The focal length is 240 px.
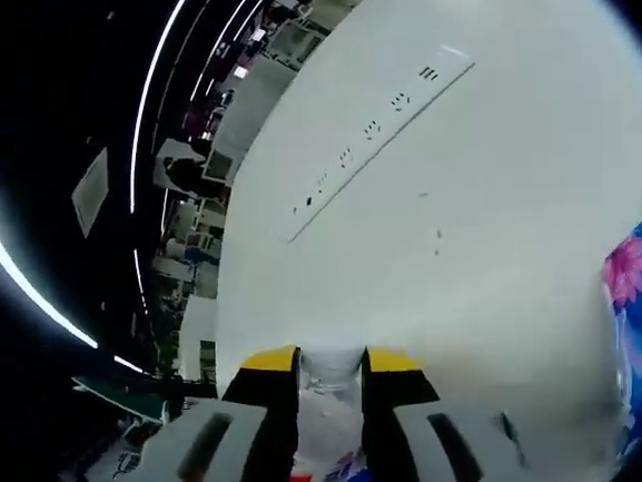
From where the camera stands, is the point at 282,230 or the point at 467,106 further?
the point at 282,230

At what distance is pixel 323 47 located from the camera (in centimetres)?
50.4

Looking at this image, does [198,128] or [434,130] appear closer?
[434,130]

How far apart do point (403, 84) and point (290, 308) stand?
11.24 inches

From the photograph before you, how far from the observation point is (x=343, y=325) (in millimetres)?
190

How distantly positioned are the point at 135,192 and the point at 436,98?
19.075 feet

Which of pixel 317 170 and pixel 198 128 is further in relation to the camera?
pixel 198 128

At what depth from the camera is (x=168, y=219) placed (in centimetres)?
464.1

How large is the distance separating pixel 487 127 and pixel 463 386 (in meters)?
0.164

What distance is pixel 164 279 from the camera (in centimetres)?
461.8

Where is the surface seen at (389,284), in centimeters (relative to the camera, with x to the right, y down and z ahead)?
(5.0, 3.1, 16.2)

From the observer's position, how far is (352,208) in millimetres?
221

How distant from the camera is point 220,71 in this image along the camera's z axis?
7.449ft

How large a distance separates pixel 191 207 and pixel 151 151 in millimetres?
1729

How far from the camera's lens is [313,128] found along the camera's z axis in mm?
360

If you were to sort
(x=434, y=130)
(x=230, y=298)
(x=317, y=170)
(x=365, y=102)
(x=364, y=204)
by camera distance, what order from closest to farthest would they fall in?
1. (x=434, y=130)
2. (x=364, y=204)
3. (x=365, y=102)
4. (x=317, y=170)
5. (x=230, y=298)

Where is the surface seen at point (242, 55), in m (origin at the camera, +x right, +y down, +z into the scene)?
(-1.029, -2.369, 2.166)

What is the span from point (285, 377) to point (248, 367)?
0.054 ft

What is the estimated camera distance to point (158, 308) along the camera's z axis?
4413 mm

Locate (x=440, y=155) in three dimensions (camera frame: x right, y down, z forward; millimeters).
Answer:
(87, -63, 148)

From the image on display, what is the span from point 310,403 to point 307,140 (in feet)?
1.203

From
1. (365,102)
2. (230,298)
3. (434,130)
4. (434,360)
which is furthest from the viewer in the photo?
(230,298)

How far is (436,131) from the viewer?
0.503 feet
